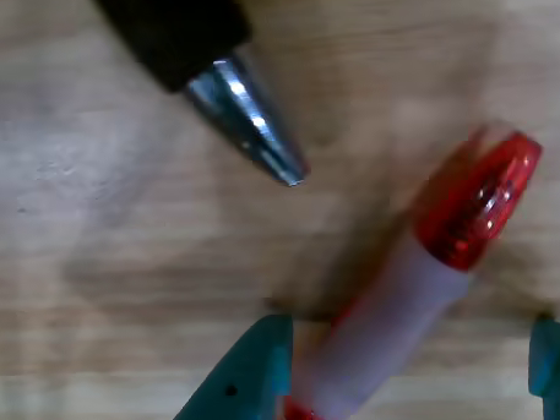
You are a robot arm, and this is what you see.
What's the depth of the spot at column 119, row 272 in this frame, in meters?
Roughly 0.127 m

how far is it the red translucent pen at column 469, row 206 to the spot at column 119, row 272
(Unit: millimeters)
Roughly 99 mm

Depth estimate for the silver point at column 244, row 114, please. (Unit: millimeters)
Roughly 100 mm

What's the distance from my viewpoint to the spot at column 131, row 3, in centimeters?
Roughly 8.9 cm

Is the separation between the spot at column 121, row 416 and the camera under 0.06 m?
Nope

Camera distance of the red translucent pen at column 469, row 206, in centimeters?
Roughly 10.1 cm

